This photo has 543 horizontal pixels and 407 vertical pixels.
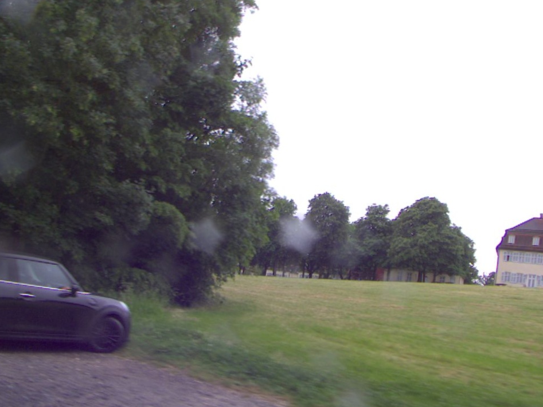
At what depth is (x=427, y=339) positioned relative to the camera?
15449 mm

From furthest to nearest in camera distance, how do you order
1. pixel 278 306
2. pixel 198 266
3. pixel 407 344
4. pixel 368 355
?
1. pixel 278 306
2. pixel 198 266
3. pixel 407 344
4. pixel 368 355

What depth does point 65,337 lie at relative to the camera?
8.57 m

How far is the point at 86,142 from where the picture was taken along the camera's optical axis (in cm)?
1382

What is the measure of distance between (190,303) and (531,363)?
11.4 m

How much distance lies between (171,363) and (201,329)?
321 cm

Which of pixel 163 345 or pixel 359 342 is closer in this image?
pixel 163 345

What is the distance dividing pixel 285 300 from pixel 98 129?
636 inches

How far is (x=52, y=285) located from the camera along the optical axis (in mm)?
8736

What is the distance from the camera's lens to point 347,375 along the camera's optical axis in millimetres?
8891

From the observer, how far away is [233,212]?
19.7 m

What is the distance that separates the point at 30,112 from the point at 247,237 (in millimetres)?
8532

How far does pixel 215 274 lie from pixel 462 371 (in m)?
13.9

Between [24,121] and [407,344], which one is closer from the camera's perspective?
[24,121]

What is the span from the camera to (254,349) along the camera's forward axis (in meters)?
10.3

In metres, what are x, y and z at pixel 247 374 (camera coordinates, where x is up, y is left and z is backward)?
(-2.49, 0.35, -8.39)

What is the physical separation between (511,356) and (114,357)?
9700 mm

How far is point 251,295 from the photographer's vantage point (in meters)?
30.1

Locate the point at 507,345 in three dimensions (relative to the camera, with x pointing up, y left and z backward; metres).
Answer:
(-3.87, -6.67, -15.99)

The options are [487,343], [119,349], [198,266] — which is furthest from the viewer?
[198,266]

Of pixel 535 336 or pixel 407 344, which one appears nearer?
pixel 407 344

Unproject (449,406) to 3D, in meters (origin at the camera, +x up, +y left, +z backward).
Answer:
(-2.70, -2.47, -7.71)

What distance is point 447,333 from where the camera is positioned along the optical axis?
17353 millimetres
